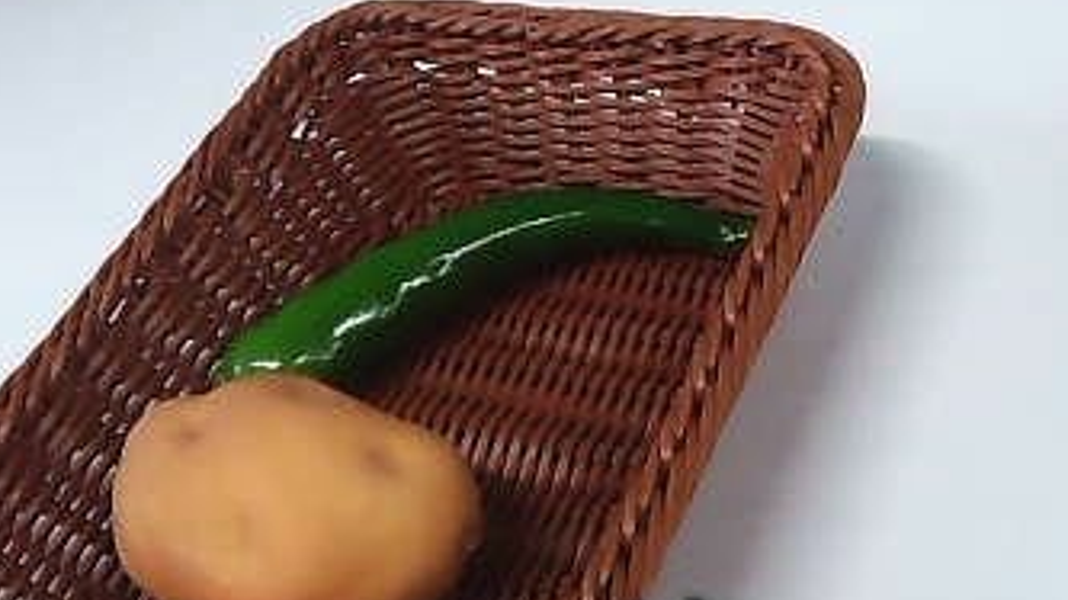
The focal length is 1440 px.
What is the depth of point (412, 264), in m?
0.408
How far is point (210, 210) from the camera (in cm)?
42.1
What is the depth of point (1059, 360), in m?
0.398
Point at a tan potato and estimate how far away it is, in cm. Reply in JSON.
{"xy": [290, 511], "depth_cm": 32.4}
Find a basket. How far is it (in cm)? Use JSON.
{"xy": [588, 389], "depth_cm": 41.0}
